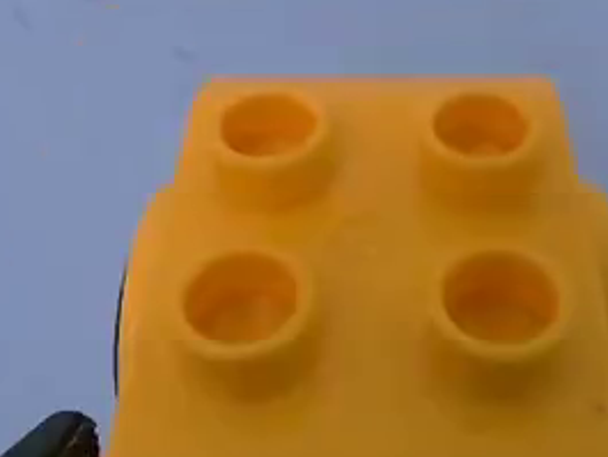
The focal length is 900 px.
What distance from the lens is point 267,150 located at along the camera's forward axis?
8.9cm

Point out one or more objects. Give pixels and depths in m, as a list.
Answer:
- studs (503, 304): 0.078 m

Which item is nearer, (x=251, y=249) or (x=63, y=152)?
(x=251, y=249)

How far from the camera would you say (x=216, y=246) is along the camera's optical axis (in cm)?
8.0

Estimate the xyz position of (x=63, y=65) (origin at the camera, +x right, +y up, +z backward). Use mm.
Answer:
(-60, 41, -226)

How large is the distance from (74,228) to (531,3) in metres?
0.124

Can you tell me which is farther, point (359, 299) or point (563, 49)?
point (563, 49)

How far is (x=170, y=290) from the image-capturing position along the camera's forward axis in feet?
0.255

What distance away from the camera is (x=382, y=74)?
0.718 feet

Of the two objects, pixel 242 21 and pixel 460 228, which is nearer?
pixel 460 228

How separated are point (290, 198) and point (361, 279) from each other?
0.010 meters

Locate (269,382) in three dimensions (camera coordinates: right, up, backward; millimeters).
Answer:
(-3, -12, -73)

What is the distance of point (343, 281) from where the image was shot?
3.14 inches

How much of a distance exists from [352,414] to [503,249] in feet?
0.062

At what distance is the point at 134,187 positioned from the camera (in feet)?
0.707

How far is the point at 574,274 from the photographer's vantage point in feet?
0.259

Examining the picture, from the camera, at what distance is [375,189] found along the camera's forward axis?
8.5cm

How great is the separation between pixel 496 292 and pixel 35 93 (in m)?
0.172
